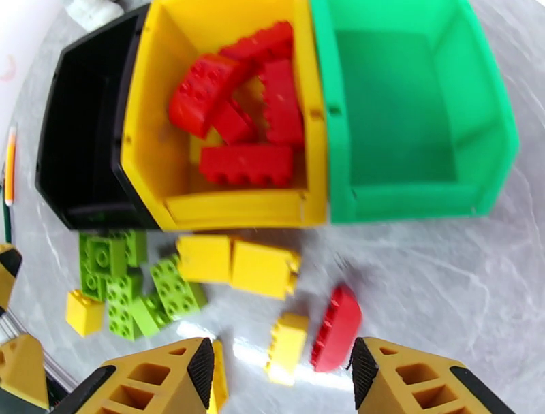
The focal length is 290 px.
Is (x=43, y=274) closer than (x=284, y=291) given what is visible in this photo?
No

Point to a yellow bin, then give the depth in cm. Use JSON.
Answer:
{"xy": [146, 122], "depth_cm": 16.7}

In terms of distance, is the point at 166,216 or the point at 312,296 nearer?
the point at 166,216

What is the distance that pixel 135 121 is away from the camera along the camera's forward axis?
15.7 centimetres

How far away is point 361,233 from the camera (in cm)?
20.9

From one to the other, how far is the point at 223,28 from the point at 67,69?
161 millimetres

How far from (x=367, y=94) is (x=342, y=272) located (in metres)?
0.139

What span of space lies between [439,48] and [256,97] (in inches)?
6.49

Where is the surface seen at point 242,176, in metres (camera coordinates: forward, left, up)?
(0.193, 0.025, 0.022)

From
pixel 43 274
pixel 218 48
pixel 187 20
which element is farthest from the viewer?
pixel 43 274

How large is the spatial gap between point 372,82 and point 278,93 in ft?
0.272

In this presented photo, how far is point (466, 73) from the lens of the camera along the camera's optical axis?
0.499 ft

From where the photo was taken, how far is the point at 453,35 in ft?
0.505

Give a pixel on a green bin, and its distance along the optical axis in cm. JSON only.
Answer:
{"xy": [409, 109], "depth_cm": 20.3}

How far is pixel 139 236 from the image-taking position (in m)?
0.227

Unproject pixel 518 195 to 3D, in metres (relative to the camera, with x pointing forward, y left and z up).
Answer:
(0.184, -0.213, 0.012)

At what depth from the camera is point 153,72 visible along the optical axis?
0.553ft

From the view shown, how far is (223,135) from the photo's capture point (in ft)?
0.631

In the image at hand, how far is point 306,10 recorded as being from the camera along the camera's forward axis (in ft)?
0.468
